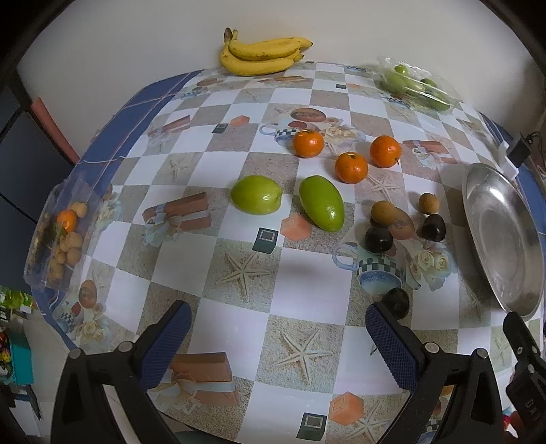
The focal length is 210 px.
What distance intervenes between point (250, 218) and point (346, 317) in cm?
13.2

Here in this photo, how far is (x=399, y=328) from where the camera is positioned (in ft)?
0.248

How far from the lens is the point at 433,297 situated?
16.0 cm

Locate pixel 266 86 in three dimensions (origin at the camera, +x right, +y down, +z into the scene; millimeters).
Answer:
(-20, -293, 322)

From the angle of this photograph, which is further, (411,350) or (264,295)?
(264,295)

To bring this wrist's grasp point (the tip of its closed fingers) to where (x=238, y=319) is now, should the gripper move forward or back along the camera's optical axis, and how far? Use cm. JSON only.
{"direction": "forward", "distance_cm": 4.2}

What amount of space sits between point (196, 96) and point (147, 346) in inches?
18.01

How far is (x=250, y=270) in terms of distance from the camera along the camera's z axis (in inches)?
7.46

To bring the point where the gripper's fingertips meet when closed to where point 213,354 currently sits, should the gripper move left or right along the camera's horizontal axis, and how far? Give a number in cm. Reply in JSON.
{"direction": "left", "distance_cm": 5.5}

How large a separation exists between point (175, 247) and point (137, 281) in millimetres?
63

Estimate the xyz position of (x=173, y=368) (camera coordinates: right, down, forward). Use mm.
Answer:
(-96, 119, 153)

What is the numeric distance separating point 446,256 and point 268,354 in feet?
0.682

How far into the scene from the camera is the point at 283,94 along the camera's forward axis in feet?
0.996

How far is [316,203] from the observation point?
0.180 m

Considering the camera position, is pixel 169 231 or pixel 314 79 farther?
pixel 314 79

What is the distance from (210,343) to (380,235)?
179 millimetres

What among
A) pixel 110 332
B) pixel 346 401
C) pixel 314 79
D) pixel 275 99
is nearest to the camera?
pixel 346 401

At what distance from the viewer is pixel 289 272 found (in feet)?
0.609

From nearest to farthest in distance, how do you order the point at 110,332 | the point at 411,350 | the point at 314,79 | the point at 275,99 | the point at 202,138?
the point at 411,350
the point at 110,332
the point at 202,138
the point at 275,99
the point at 314,79

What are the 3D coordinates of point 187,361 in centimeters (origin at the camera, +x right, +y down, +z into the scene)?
(-8.2, 11.1, 15.6)

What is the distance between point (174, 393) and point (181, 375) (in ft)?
0.076

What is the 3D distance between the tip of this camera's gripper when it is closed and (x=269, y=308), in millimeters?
51

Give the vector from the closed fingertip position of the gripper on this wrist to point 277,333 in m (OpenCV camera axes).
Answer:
(0.001, 0.044, 0.035)

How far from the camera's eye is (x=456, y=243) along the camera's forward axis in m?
0.178

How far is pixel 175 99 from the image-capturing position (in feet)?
1.152

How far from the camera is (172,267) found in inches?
7.77

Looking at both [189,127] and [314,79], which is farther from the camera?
[314,79]
